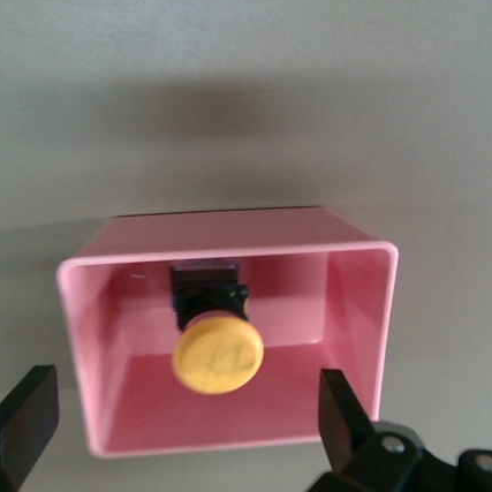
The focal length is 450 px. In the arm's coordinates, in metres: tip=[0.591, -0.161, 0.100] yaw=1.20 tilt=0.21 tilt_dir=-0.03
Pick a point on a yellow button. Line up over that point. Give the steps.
Yellow button: at (217, 354)
Where the gripper would land: (191, 341)
Offset right in the image: about 0.010 m
Offset up in the image: about -0.006 m
Image right, in the arm's axes = (cos(yaw), sin(yaw)) = (cos(1.20), sin(1.20)) = (0.362, 0.932)
Image up, in the arm's axes = (-sin(yaw), cos(yaw)) = (-0.932, 0.362)
Move = offset right * image right + offset up * image up = 0.010 * (0.362, 0.932) + (-0.006) * (-0.932, 0.362) = (0.009, 0.007) m
Goal = tip + move = (0.591, -0.161) + (0.009, 0.007) = (0.600, -0.154) m
Distance to move = sqrt(0.009^2 + 0.007^2) = 0.011 m
Lined up before moving (within 0.02 m)? 0.011 < 0.02, so yes
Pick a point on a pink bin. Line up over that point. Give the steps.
Pink bin: at (231, 233)
Where the gripper would land: (191, 341)
Offset right in the image: about 0.020 m
Offset up in the image: about 0.034 m
Image right, in the arm's axes = (cos(yaw), sin(yaw)) = (cos(1.20), sin(1.20)) = (0.362, 0.932)
Image up, in the arm's axes = (-sin(yaw), cos(yaw)) = (-0.932, 0.362)
Move = offset right * image right + offset up * image up = 0.020 * (0.362, 0.932) + 0.034 * (-0.932, 0.362) = (-0.024, 0.031) m
Goal = tip + move = (0.591, -0.161) + (-0.024, 0.031) = (0.567, -0.130) m
Distance to move = sqrt((-0.024)^2 + 0.031^2) = 0.039 m
Lined up before moving (within 0.02 m)? 0.039 >= 0.02, so no
